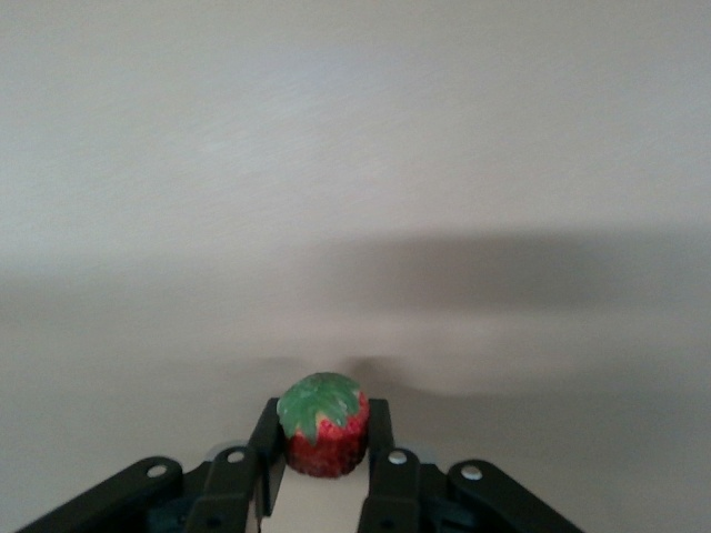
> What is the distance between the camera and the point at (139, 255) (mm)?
180
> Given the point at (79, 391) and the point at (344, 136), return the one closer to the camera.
point at (344, 136)
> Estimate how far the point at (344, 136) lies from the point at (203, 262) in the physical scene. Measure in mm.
77
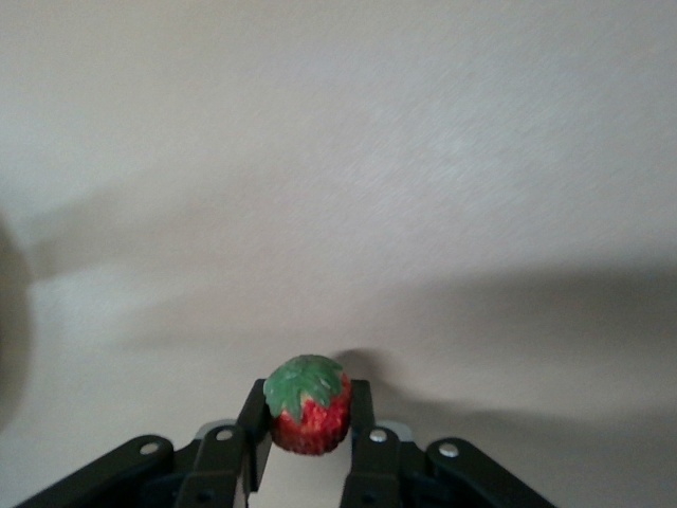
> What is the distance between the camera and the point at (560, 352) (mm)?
135
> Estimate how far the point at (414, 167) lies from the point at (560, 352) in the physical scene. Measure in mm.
80
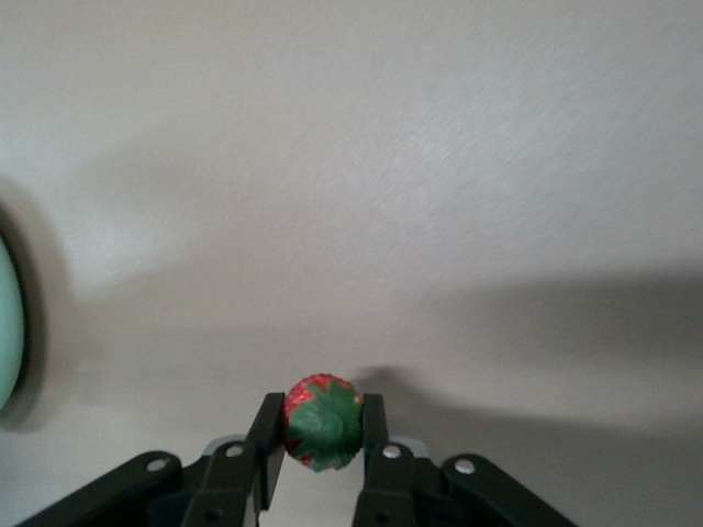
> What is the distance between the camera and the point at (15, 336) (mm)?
288
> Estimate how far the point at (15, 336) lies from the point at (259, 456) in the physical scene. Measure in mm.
263
